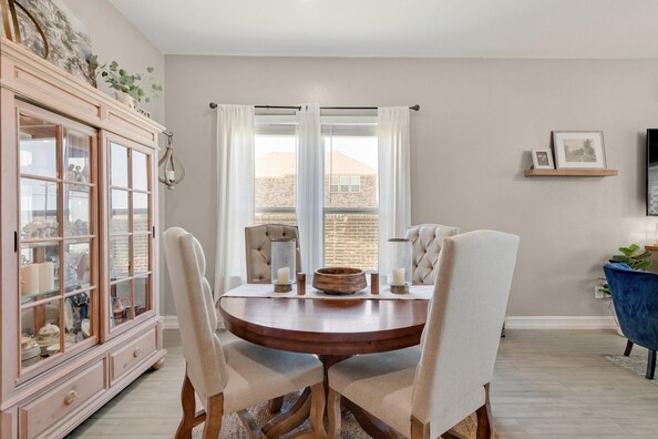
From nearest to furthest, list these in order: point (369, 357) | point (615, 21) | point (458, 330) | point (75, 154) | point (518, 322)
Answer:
point (458, 330), point (369, 357), point (75, 154), point (615, 21), point (518, 322)

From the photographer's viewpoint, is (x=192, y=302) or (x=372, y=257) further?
(x=372, y=257)

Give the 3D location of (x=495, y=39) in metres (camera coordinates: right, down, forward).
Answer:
(1.54, -1.66, 3.08)

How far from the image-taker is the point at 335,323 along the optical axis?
1.35 meters

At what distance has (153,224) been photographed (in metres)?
2.53

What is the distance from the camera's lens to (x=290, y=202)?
11.3 ft

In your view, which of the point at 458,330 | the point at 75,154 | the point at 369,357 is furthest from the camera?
the point at 75,154

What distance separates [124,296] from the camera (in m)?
2.26

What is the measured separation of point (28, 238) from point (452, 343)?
5.97 ft

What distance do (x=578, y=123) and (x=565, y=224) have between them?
3.43 ft

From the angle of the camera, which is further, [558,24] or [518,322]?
[518,322]

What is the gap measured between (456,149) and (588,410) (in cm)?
238

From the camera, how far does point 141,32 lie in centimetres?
306

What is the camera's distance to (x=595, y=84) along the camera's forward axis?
343cm

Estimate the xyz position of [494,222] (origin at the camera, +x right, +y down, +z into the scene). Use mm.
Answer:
(1714, 28, 3470)

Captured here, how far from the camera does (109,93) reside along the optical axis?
103 inches

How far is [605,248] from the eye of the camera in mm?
3437

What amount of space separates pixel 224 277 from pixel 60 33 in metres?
2.18

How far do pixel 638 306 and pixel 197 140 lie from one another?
395cm

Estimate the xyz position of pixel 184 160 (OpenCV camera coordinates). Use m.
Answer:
(-1.45, -0.60, 3.45)

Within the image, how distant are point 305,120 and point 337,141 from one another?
38cm

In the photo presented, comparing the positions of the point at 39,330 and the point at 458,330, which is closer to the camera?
the point at 458,330

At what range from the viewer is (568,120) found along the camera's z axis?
3430mm
